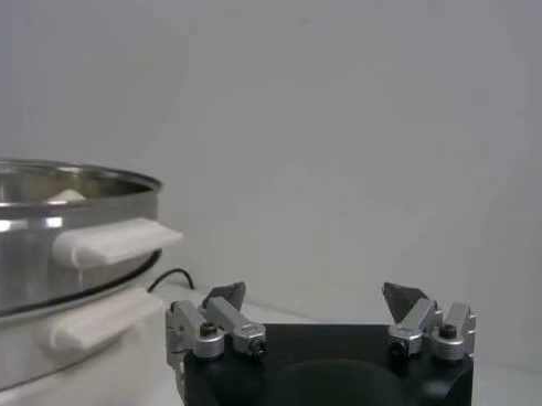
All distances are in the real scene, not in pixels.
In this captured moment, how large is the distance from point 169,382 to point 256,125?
38.1 centimetres

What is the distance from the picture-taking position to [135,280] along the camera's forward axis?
0.32 meters

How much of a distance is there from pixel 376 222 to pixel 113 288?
365 millimetres

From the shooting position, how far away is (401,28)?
48.2 cm

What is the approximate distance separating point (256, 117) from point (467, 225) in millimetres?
355

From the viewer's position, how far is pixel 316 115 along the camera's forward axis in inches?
21.48

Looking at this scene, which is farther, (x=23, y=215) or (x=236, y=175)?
(x=236, y=175)

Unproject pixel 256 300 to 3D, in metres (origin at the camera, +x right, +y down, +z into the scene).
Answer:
(-0.023, 0.167, 0.622)

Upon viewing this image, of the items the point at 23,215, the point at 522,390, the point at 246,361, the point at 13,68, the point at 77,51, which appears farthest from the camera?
the point at 13,68

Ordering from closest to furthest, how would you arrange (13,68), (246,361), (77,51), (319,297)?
(246,361), (319,297), (77,51), (13,68)

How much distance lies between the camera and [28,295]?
24.8cm

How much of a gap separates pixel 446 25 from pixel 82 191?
20.39 inches

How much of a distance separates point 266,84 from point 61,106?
1.443ft

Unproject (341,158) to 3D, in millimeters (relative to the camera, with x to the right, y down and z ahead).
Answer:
(107, -67, 536)

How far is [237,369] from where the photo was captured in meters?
0.14

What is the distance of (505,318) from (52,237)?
1.748 ft

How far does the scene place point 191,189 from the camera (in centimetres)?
64.7

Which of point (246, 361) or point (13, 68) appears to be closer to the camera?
point (246, 361)

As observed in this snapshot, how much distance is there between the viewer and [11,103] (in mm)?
794

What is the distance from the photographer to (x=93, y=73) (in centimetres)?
70.5

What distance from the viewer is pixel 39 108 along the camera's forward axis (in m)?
0.77

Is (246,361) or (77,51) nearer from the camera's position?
(246,361)

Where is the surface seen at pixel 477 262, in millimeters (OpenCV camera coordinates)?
(285, 81, 475)
